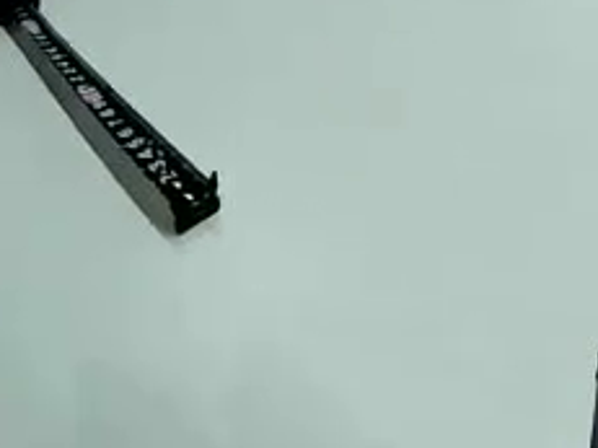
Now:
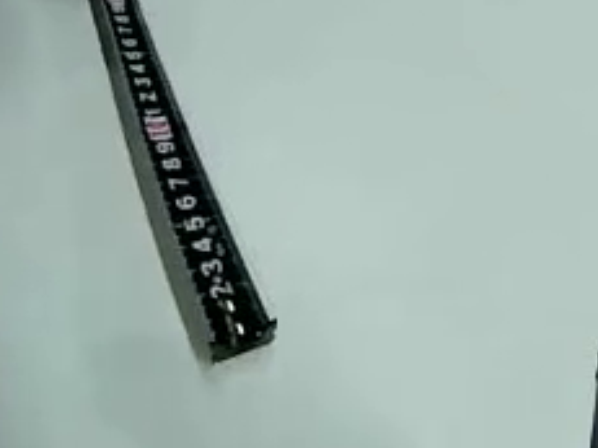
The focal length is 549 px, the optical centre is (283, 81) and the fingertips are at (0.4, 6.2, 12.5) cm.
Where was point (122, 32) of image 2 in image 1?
[50, 51]
